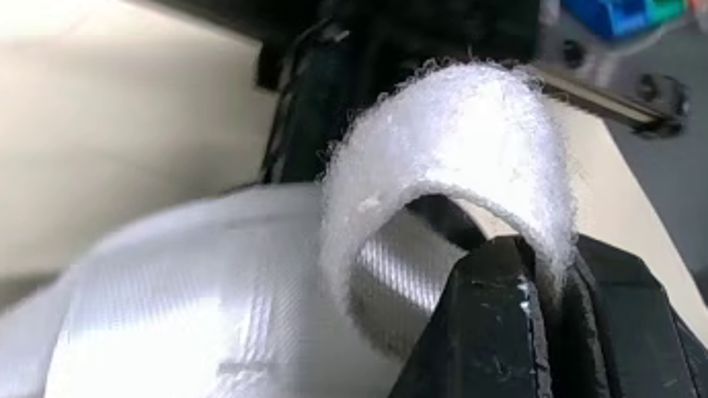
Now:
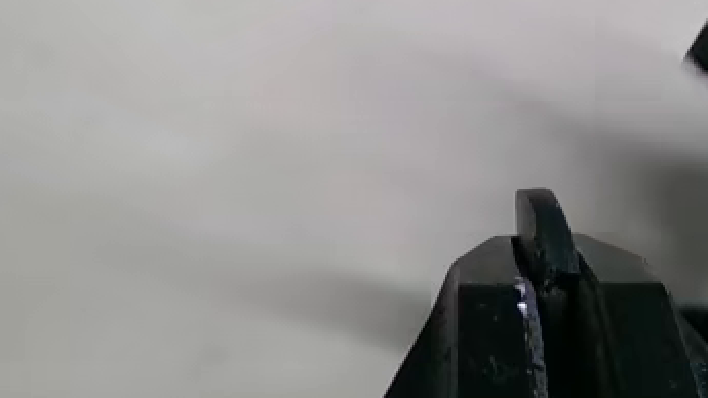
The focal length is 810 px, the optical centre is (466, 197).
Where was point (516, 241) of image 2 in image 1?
on the gripper
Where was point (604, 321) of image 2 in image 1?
on the gripper
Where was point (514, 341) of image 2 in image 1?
on the gripper
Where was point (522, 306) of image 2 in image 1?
on the gripper
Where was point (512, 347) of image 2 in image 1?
on the gripper
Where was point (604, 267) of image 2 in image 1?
on the gripper
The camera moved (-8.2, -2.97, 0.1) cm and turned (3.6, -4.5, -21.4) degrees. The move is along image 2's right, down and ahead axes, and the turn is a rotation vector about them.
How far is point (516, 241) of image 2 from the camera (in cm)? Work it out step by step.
Match in image 1: it moves with the camera, so can't triangulate
Depth by eye ≈ 9.7 cm
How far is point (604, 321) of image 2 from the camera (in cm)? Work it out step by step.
Match in image 1: it moves with the camera, so can't triangulate
Depth by eye ≈ 7.3 cm
